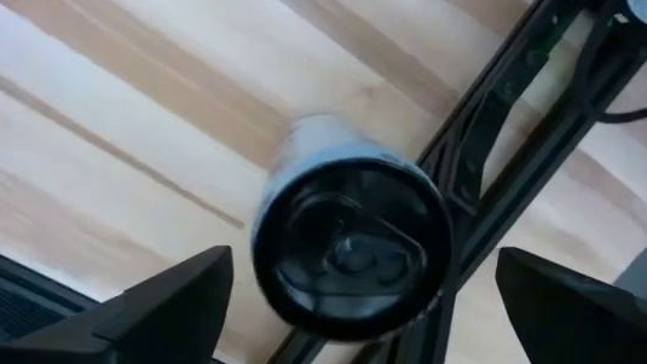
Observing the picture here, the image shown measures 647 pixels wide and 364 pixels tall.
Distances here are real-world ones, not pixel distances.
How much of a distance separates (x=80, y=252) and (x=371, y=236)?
0.23m

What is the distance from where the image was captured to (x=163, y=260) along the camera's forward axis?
266mm

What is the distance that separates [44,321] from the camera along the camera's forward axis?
0.882 ft

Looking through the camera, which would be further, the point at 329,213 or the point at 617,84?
the point at 617,84

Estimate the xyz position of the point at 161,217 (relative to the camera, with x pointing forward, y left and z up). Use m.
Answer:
(0.257, 0.106, -0.023)

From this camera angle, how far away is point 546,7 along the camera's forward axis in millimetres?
231

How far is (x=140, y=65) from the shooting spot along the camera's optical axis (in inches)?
9.10

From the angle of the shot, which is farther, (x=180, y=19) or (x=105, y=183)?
(x=105, y=183)

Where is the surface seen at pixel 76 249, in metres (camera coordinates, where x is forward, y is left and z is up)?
(0.258, 0.162, -0.045)

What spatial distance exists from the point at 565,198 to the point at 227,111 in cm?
24.4

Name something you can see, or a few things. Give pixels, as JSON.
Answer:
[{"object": "silver-grey can", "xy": [353, 250]}]

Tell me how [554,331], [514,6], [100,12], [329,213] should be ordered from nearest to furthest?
[554,331] < [329,213] < [100,12] < [514,6]

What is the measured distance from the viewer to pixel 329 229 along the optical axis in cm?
10.4

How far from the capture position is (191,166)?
0.820ft

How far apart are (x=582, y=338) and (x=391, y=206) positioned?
5.1 centimetres

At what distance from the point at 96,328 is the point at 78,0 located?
0.22m

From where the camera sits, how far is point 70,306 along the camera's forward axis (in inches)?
10.42

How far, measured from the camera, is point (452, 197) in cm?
21.2
